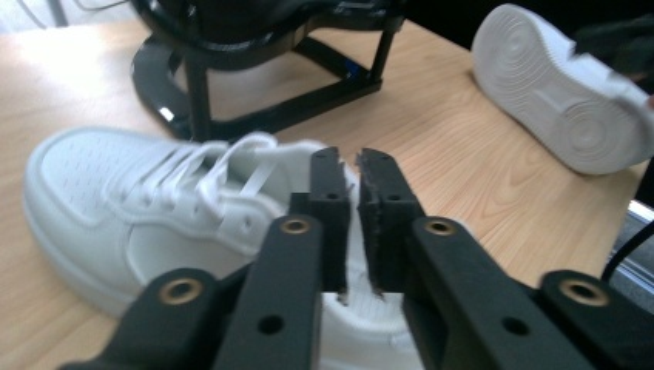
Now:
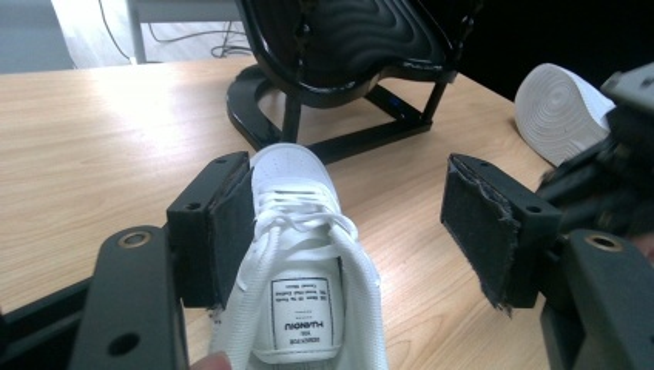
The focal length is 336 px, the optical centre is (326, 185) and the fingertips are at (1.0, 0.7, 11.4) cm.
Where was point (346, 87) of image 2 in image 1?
[262, 41]
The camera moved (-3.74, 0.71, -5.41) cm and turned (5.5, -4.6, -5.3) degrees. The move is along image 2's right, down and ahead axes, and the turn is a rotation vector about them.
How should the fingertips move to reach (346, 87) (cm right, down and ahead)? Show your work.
In image 1: (262, 41)
Lens distortion: small
Without the rotation = (262, 41) rotated by (-5.5, 4.6, 5.3) degrees = (303, 75)
Parallax in x = 303 - 346 = -43 px
Pixels from centre = 303 - 326 = -23 px
Depth = (focal length × move right - pixels from centre × move ahead) / parallax = (336 × (-3.74) - (-23) × (-5.41)) / (-43) = (-1256.64 - 124.43) / (-43) = -1381.07 / (-43) = 32.1 cm
Right of the camera = (x - centre x) × depth / focal length = (346 - 326) × 32.1 / 336 = 1.9 cm
Down from the camera = (y - centre y) × depth / focal length = (87 - 185) × 32.1 / 336 = -9.4 cm
From the fingertips = (right, down, depth) - fingertips = (1.9, -9.4, 32.1) - (1.0, 0.7, 11.4) = (0.9, -10.1, 20.7) cm
Between the fingers? no
